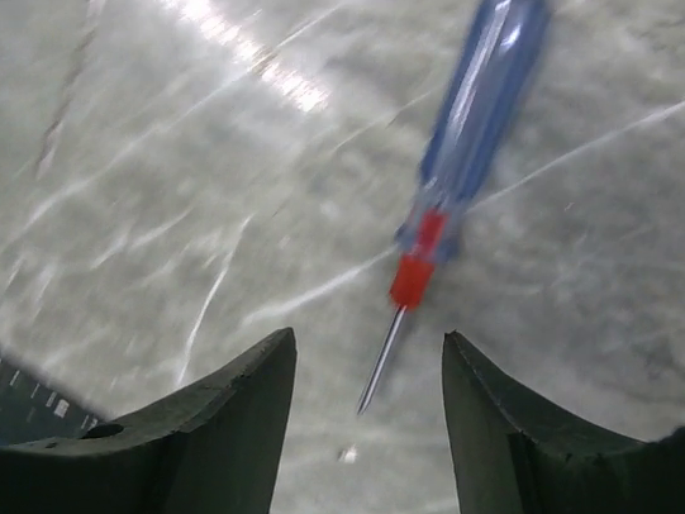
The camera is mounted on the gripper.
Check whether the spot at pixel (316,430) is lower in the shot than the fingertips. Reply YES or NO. YES
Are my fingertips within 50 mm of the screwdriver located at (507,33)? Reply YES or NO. NO
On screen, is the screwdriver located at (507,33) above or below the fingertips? above
